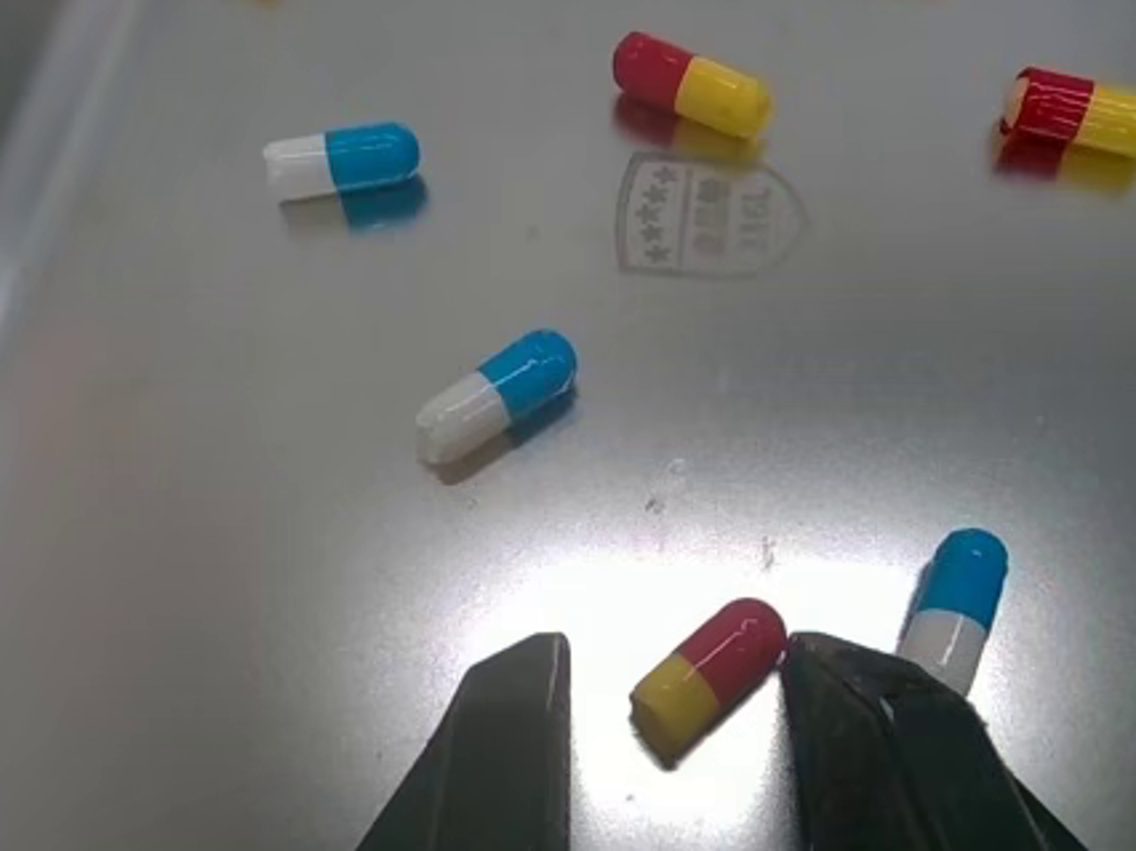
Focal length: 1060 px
> how long is the red-yellow capsule
Give it in mm.
18 millimeters
> What's the depth to the red-yellow capsule, in mm?
100 millimeters
